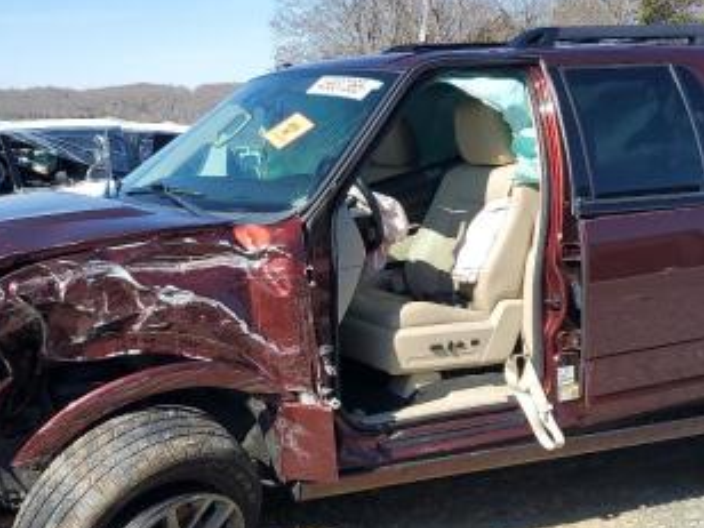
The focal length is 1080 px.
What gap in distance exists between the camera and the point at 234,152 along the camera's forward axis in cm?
462

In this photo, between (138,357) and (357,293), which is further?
(357,293)

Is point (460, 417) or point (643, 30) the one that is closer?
point (460, 417)

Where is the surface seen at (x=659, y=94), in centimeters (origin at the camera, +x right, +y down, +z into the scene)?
(133, -73, 477)

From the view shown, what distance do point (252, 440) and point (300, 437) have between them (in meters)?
0.22

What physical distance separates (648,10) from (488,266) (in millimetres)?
44695

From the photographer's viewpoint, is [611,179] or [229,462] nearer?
[229,462]

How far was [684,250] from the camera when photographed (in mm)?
4552

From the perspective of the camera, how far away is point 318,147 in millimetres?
4235

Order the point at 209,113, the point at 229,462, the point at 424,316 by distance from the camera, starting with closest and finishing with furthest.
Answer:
the point at 229,462 < the point at 424,316 < the point at 209,113

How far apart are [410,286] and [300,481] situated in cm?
146

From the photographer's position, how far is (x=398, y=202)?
5.51 metres

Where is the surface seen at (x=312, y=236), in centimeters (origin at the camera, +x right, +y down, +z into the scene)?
(-14, -10, 384)

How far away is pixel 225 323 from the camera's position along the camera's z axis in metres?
3.68

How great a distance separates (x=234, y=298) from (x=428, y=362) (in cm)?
108

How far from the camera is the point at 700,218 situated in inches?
182

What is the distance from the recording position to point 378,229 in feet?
15.5

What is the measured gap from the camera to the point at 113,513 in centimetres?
341

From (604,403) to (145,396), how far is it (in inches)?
77.4

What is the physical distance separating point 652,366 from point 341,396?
1.34 meters

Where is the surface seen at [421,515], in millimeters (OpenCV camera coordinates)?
(313, 1132, 4821)

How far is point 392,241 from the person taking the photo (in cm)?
504

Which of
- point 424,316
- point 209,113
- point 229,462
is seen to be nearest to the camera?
point 229,462
